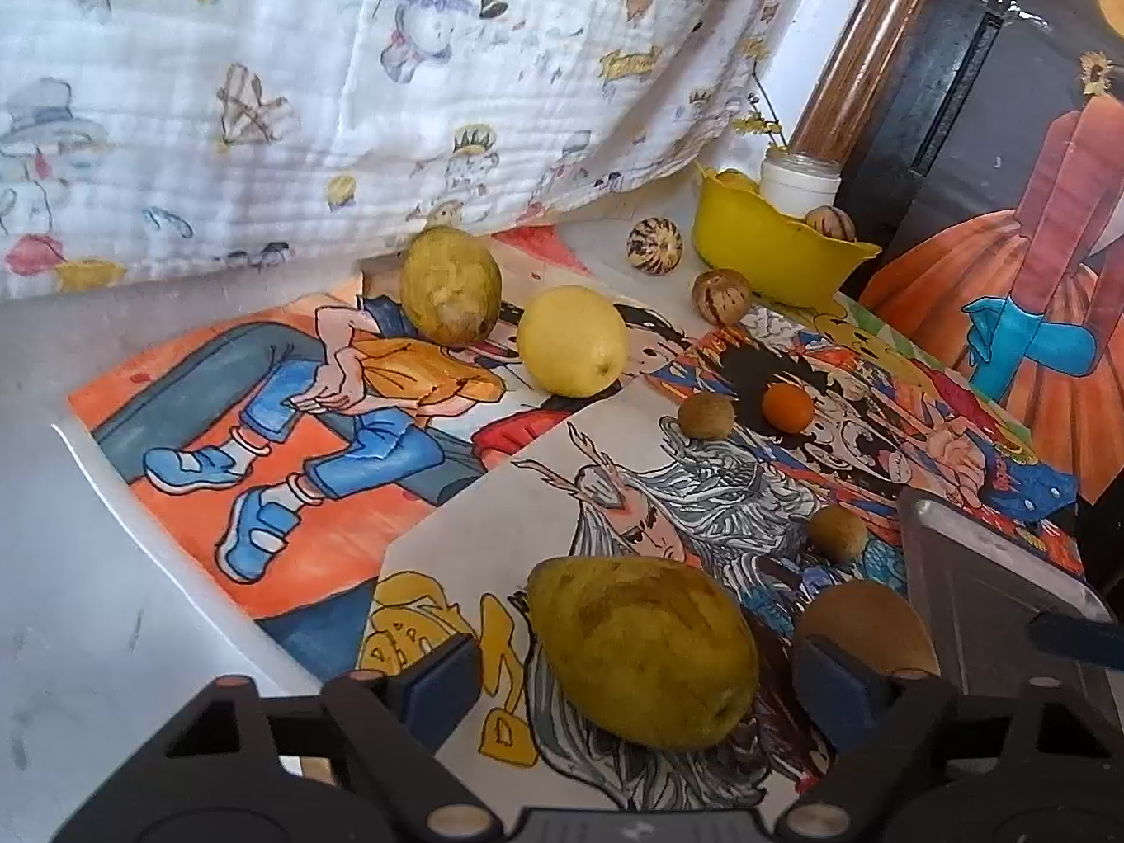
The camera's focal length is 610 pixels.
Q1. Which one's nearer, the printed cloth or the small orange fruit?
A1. The printed cloth

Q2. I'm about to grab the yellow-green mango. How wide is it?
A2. 0.058 m

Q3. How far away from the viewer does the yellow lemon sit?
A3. 0.277 m

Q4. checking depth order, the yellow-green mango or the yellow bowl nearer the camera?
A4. The yellow-green mango

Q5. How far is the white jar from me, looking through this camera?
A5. 0.522 m

